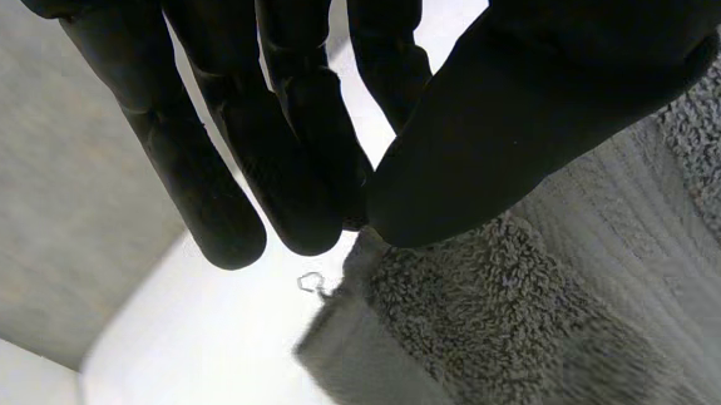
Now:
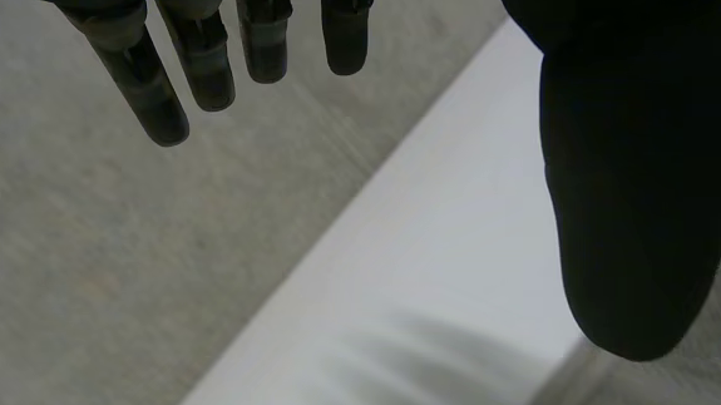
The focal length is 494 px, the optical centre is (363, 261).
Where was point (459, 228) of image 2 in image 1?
[386, 121]
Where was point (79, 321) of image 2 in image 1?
[88, 181]
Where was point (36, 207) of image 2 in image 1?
[44, 84]
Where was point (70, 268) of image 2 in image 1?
[77, 138]
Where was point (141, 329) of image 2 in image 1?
[137, 189]
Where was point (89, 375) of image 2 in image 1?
[99, 224]
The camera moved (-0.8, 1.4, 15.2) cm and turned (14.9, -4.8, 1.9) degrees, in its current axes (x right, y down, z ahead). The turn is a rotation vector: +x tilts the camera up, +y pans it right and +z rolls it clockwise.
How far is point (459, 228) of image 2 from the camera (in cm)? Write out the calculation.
Same point in image 1: (386, 121)
Lens distortion: small
Corrected for the turn = (386, 121) rotated by (-14.9, 4.8, -1.9) degrees = (424, 251)
Shift in x = 424 - 459 = -35 px
Pixels from centre = 424 - 363 = 61 px
Depth = (focal length * move right - pixels from centre * move ahead) / shift = (494 * (-0.8) - 61 * 15.2) / (-35) = (-395.2 - 927.2) / (-35) = -1322.4 / (-35) = 37.8 cm
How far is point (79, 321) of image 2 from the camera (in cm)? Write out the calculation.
Same point in image 1: (88, 181)
Lens distortion: small
Corrected for the turn = (88, 181) rotated by (-14.9, 4.8, -1.9) degrees = (141, 319)
Shift in x = 141 - 79 = 62 px
Pixels from centre = 141 - 363 = -222 px
Depth = (focal length * move right - pixels from centre * move ahead) / shift = (494 * (-0.8) - (-222) * 15.2) / 62 = (-395.2 - (-3374.4)) / 62 = 2979.2 / 62 = 48.1 cm
